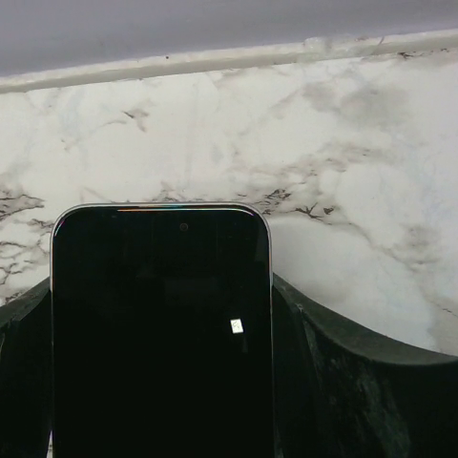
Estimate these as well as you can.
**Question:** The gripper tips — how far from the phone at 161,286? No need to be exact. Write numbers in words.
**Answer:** Thirty-two millimetres

